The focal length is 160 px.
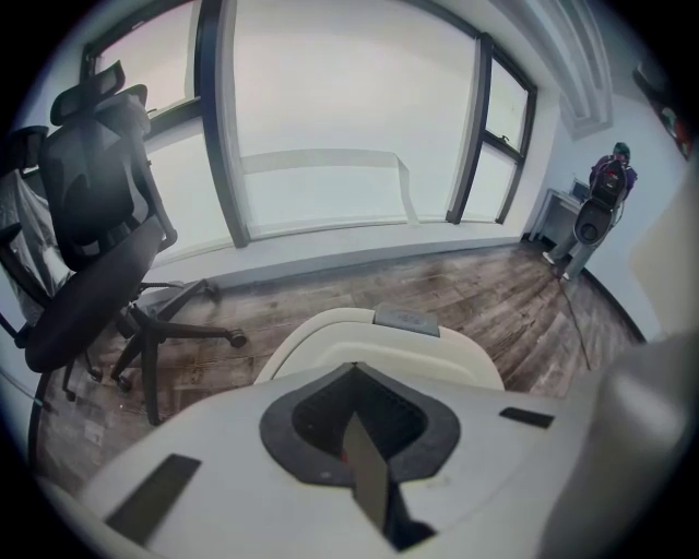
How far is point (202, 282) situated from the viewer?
0.638m

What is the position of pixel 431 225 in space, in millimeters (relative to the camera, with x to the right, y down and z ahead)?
(642, -437, 1216)

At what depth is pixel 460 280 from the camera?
843 mm

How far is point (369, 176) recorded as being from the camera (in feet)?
3.114

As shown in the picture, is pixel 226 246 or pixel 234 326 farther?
pixel 226 246

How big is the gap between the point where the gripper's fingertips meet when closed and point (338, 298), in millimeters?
611

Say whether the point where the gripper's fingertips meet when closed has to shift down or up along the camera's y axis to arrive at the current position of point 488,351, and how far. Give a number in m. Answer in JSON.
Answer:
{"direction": "down", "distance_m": 0.232}

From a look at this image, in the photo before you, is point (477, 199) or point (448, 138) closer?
point (448, 138)

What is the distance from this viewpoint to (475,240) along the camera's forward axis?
1.111 metres

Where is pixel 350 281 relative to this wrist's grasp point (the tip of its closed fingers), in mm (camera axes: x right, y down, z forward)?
(-18, -46, 694)

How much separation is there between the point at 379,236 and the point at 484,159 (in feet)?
4.102

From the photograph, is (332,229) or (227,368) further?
(332,229)

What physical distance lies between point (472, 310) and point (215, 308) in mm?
1211

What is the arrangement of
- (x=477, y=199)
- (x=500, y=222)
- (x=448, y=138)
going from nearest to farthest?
(x=448, y=138) < (x=477, y=199) < (x=500, y=222)

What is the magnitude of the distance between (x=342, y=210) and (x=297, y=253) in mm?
448

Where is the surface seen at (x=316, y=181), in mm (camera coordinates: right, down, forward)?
(-214, -583, 884)

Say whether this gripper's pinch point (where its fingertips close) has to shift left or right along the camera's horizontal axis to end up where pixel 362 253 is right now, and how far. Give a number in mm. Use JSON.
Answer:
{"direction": "right", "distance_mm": 45}

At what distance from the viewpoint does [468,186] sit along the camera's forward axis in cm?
106.8

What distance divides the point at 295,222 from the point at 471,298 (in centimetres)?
111.6

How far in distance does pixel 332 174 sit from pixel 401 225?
1.988ft

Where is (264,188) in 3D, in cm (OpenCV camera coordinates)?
(-50.2, -52.6, 81.2)

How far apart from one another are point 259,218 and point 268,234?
11.1 centimetres

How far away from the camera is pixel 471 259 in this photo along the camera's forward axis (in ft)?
3.351

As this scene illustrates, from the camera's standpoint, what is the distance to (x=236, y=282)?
29.18 inches

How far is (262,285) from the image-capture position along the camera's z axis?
2.502 feet

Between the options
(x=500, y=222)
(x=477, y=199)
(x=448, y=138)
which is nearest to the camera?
(x=448, y=138)

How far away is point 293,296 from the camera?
2.345 feet
